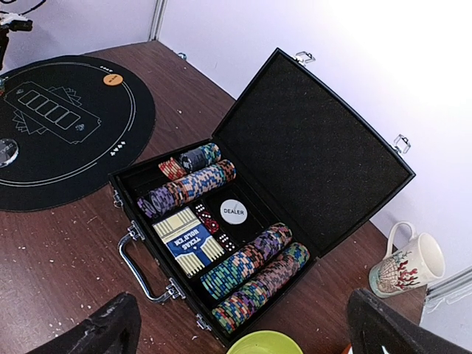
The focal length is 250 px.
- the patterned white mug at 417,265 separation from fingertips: 394 mm
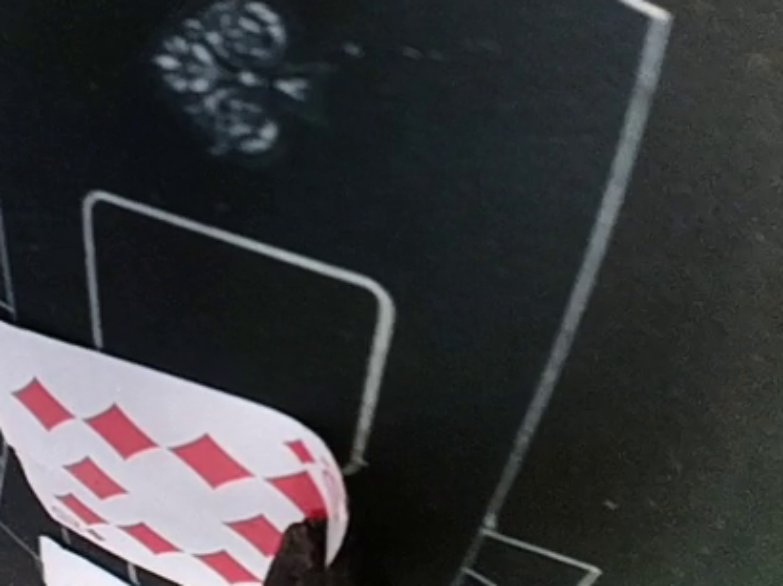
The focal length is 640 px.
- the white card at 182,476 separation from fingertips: 28 mm
